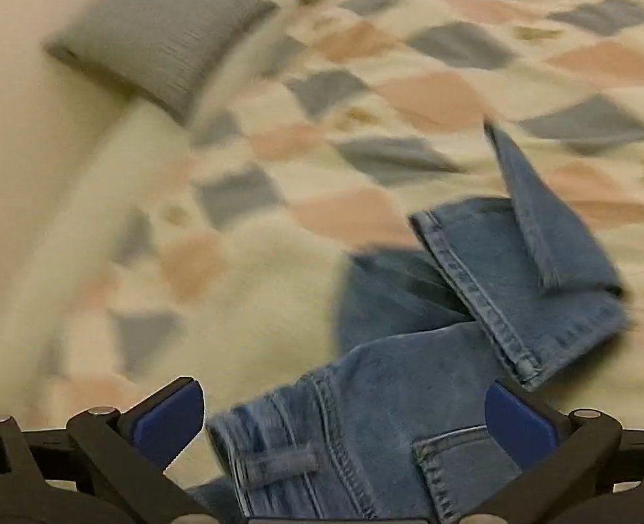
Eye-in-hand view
Question: Camera distance of the patchwork quilt located at (x=637, y=47), in m? Leave out the unit.
Answer: 0.505

Question: Camera distance of the grey pillow located at (x=163, y=27), in m? Leave out the unit.
Answer: 0.985

Question: How far is the point at (x=608, y=171) located from the point at (x=182, y=366), in m? Leave out the unit.
Answer: 0.546

Question: Could you figure out which of the point at (x=63, y=324) and the point at (x=182, y=366) is farther away?
Answer: point at (x=63, y=324)

Question: Is the point at (x=608, y=171) nearer to the point the photo was taken from than the point at (x=98, y=333)? (Y/N)
Answer: Y

Question: Measure how far the patchwork quilt located at (x=637, y=47) and the grey pillow located at (x=163, y=27) are from each other. In m, please. Leave out the unit.
Answer: 0.943

Question: How far is the point at (x=63, y=324) away from the point at (x=98, y=333), in m? Leave out the unit.
Answer: 0.129

